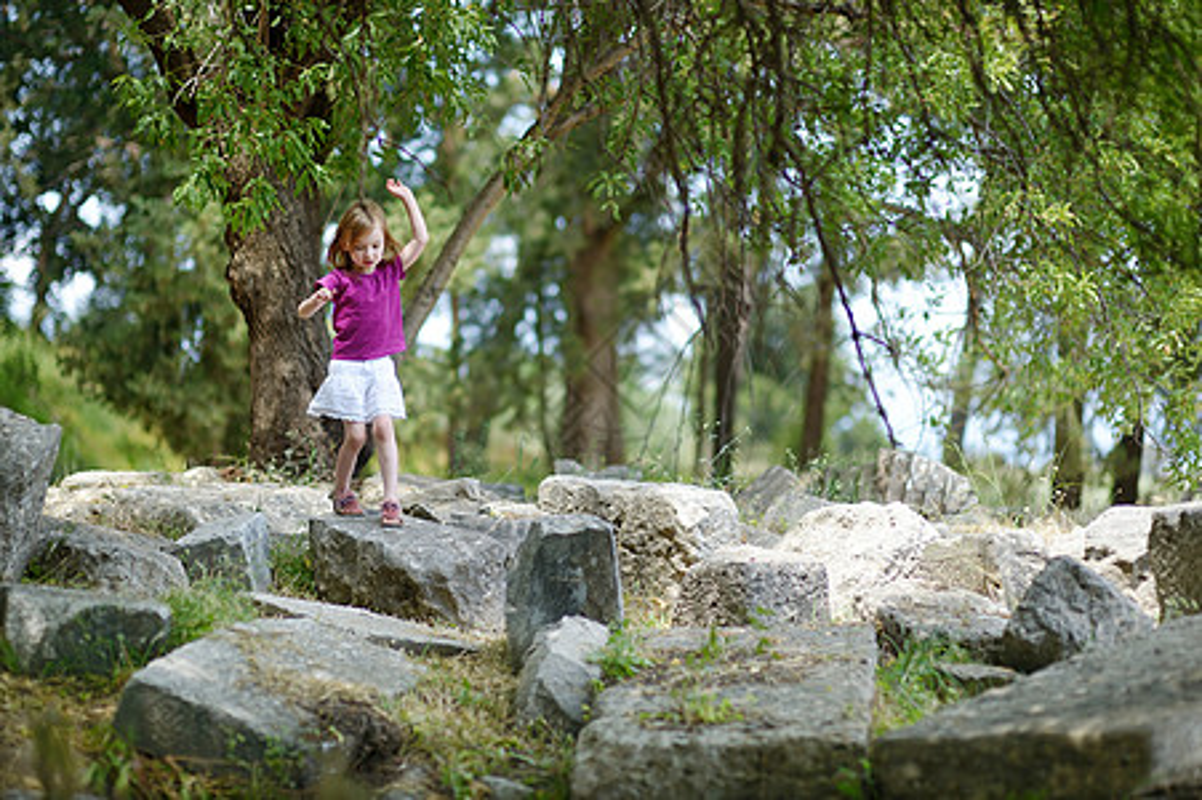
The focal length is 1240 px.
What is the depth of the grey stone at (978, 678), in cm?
451.6
